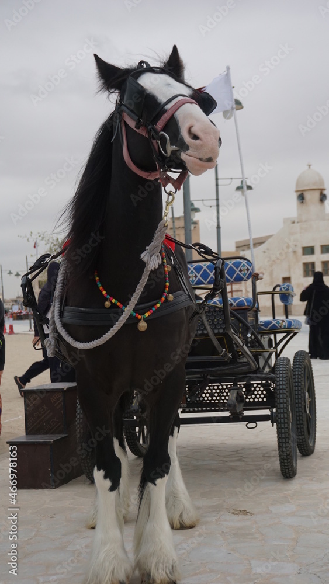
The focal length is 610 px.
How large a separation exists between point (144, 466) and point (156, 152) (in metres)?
1.76

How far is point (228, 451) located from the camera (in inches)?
250

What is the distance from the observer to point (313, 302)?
14633mm

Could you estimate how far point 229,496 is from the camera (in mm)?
4730

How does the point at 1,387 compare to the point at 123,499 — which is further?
the point at 1,387

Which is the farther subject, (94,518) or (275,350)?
(275,350)

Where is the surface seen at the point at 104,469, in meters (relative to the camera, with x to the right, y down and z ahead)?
(-0.33, 0.98, 3.37)

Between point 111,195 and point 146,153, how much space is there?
0.38m

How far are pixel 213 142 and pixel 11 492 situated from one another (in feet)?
9.93

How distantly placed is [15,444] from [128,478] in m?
1.13

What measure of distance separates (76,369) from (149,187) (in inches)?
42.6

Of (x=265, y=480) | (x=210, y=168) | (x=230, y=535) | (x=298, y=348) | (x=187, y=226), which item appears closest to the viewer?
(x=210, y=168)

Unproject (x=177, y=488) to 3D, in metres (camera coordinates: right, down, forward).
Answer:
(0.09, 1.37, 4.27)

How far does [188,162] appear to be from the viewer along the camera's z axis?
8.50 feet

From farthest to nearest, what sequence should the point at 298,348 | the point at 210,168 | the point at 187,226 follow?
the point at 298,348
the point at 187,226
the point at 210,168

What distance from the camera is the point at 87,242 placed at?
3.28 meters

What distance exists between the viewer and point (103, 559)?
3.24 m

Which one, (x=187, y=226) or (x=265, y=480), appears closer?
(x=265, y=480)

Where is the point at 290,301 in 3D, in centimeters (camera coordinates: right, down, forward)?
(128, 9, 626)

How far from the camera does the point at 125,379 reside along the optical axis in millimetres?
3248

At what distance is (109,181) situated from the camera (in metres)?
3.29

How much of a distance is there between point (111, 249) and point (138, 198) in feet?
1.03

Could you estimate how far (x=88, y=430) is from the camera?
13.8 feet
